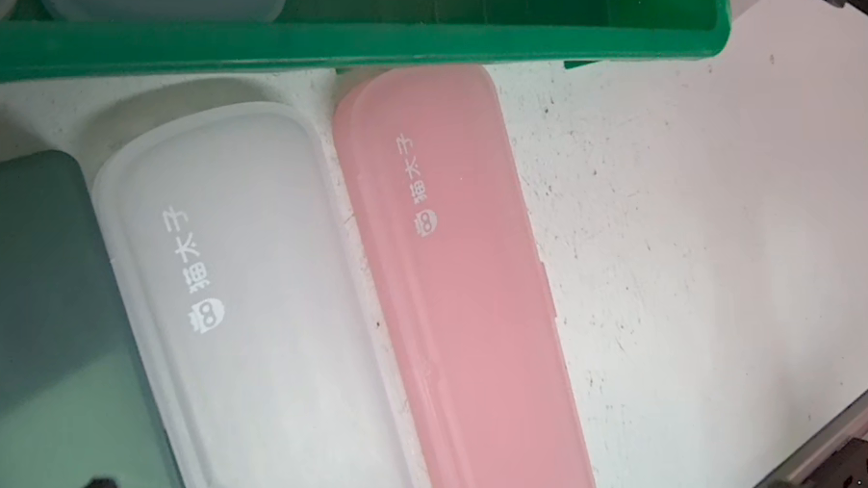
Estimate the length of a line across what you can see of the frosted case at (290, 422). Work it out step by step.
True span ≈ 7.4 cm
Endpoints: (176, 456), (386, 395)
Apparent span = √((386 − 176)² + (456 − 395)²) = 219 px
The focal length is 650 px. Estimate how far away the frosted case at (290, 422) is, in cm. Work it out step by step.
Distance from the camera = focal length × true span / apparent span = 650 × 7.4 / 219 = 22.0 cm
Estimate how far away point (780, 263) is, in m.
0.442
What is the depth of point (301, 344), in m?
0.222
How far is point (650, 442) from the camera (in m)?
0.352
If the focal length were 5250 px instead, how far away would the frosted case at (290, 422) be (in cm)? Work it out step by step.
Distance from the camera = focal length × true span / apparent span = 5250 × 7.4 / 219 = 177.4 cm
